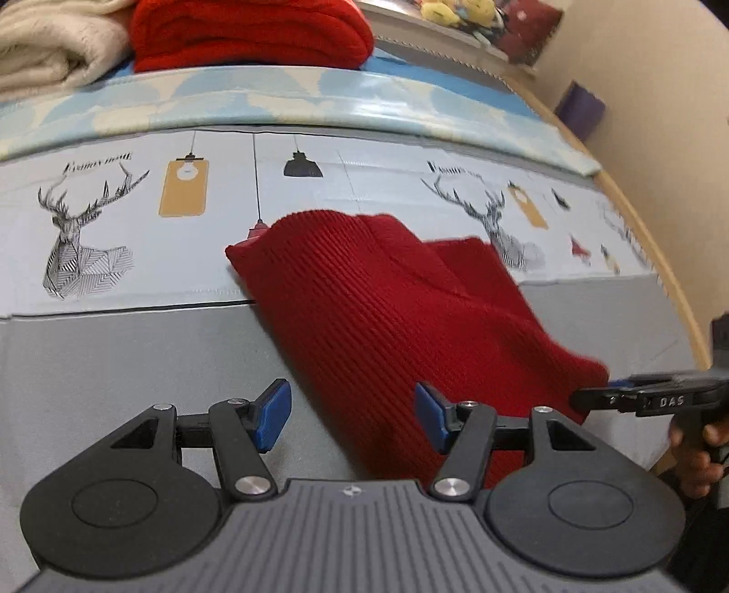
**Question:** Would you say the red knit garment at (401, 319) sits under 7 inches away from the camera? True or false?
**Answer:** false

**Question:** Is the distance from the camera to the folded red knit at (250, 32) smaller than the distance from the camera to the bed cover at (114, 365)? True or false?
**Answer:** false

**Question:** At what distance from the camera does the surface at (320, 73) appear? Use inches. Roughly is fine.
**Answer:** 25

